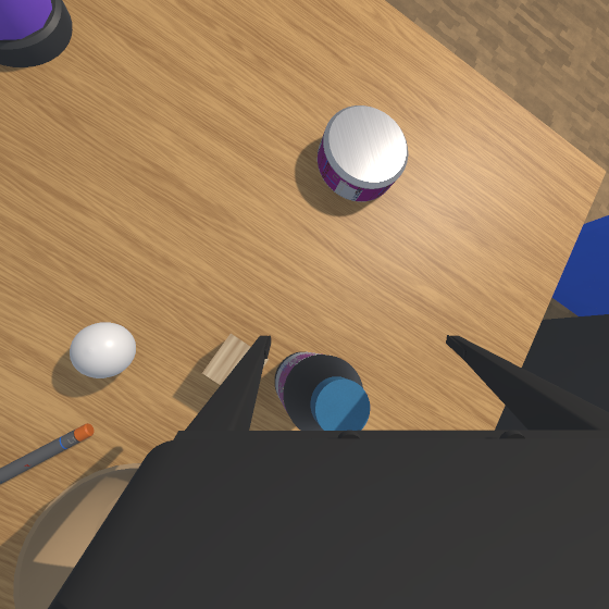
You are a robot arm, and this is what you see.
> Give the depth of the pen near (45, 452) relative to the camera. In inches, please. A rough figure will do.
9 in
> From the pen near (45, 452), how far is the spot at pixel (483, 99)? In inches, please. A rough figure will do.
22 in
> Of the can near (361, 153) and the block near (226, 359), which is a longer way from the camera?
The can
